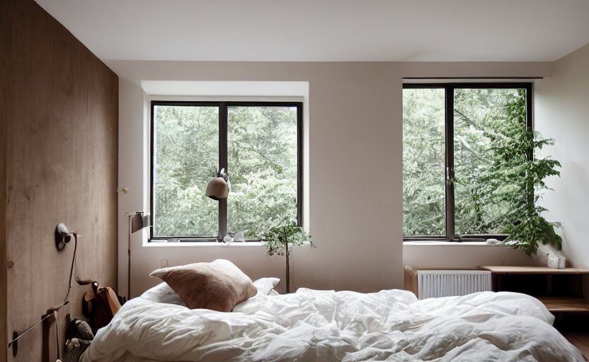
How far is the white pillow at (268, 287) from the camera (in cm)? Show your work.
Edges: (252, 283), (279, 281)
True size ≈ 21.6 cm
Size in pixels = √((279 - 252)² + (283 - 281)²) = 27 px
Focal length ≈ 410 px
Distance from the camera = focal length × true size / size in pixels = 410 × 21.6 / 27 = 328.0 cm
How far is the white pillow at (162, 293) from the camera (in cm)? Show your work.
Edges: (139, 297), (185, 303)
True size ≈ 31.1 cm
Size in pixels = √((185 - 139)² + (303 - 297)²) = 46 px
Distance from the camera = focal length × true size / size in pixels = 410 × 31.1 / 46 = 277.2 cm
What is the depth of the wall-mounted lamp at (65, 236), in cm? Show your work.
Edges: (60, 222), (62, 250)
True size ≈ 18.7 cm
Size in pixels = √((62 - 60)² + (250 - 222)²) = 28 px
Distance from the camera = focal length × true size / size in pixels = 410 × 18.7 / 28 = 273.8 cm
